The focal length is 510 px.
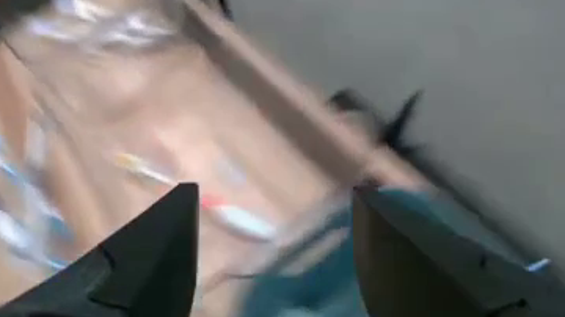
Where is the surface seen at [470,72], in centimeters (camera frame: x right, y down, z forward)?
(53.4, -24.9, 151.0)

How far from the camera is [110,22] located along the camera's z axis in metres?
0.580

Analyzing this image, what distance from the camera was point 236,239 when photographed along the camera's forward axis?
0.408 meters

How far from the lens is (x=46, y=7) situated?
2.030ft

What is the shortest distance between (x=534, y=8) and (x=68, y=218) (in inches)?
62.55

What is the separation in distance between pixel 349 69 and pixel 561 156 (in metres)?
0.604

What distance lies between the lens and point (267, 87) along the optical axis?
472mm

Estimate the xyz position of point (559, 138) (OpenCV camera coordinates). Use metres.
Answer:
(0.692, -0.053, 1.355)

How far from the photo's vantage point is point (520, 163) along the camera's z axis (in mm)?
1335

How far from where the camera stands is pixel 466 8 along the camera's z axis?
164.5cm

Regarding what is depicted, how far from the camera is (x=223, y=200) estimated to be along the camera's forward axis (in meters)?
0.430

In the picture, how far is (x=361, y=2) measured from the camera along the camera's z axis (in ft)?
5.722

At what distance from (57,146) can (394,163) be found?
1.063 ft

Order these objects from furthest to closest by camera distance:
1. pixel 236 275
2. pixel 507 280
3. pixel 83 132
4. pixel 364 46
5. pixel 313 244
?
pixel 364 46
pixel 83 132
pixel 236 275
pixel 313 244
pixel 507 280

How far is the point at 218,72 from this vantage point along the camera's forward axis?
51.3cm

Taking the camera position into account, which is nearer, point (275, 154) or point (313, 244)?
point (313, 244)

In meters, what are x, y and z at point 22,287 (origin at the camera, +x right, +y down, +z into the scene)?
(-0.217, 0.109, 0.412)

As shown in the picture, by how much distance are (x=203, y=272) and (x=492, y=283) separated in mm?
347

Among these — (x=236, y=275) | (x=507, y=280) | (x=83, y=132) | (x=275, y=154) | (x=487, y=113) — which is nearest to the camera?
(x=507, y=280)

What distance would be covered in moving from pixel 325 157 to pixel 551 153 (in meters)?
1.104

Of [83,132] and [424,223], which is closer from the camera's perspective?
[424,223]
